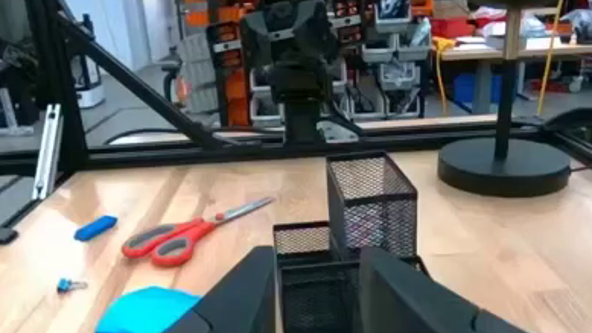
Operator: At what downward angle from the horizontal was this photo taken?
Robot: about 21°
